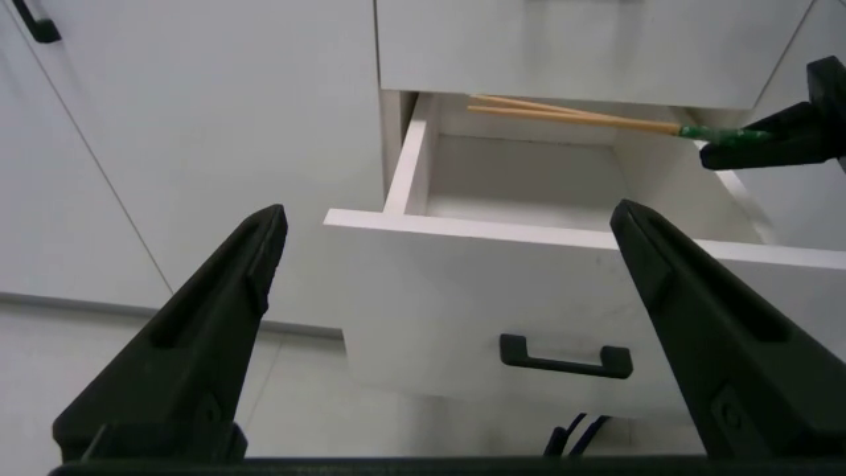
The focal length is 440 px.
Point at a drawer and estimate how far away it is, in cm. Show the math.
Location: (653, 52)
Edges: (380, 54), (781, 54)
Size in pixels = 781 − 380 = 401 px
Physical size ≈ 37.5 cm
Depth = focal length × physical size / size in pixels = 440 × 37.5 / 401 = 41.1 cm
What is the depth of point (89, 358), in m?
0.837
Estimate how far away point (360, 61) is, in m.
0.439
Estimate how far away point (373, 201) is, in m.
0.549
